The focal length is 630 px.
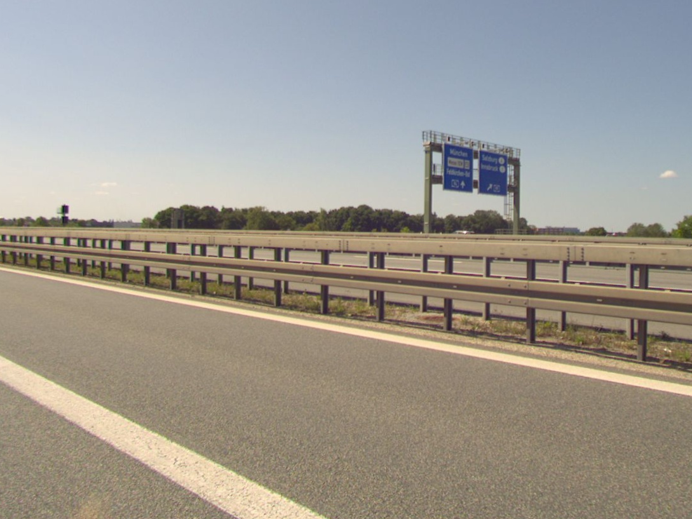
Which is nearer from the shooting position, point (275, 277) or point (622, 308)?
point (622, 308)

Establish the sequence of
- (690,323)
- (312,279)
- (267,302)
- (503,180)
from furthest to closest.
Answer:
(503,180), (267,302), (312,279), (690,323)

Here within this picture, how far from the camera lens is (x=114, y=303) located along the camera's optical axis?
11861 mm

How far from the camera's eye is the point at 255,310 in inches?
420

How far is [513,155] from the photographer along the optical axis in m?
67.3

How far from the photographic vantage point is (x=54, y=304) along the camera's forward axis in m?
12.1

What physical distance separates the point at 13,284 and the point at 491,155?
52.5m

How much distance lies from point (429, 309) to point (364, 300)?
1.59 m

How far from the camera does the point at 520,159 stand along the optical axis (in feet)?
220

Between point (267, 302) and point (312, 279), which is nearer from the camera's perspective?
point (312, 279)

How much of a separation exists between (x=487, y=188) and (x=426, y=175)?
862 cm

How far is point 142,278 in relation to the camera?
1835 cm

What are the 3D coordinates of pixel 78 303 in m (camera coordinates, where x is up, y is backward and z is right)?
(-0.76, -11.86, -4.79)

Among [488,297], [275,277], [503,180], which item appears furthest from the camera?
[503,180]

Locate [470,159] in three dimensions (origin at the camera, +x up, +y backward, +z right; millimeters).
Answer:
(9343, -59784, 12055)

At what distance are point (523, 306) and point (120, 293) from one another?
370 inches

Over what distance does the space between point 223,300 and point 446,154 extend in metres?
46.8

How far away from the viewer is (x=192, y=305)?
11.5m

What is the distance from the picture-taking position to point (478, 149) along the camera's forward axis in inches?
2418

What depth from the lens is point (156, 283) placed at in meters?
17.7

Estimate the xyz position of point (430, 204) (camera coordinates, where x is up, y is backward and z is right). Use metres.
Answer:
(4.79, -56.49, 7.67)

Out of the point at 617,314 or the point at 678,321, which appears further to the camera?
the point at 617,314

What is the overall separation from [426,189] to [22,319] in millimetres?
48365
